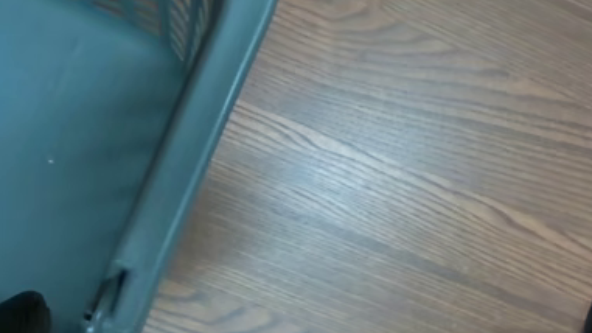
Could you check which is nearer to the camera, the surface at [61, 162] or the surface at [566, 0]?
The surface at [61, 162]

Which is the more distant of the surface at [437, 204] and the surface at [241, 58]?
The surface at [437, 204]

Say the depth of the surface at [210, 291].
About 42.7 cm

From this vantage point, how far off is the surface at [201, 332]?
About 42.6 cm

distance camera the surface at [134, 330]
About 15.4 cm

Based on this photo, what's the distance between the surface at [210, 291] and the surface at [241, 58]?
About 30.9 cm

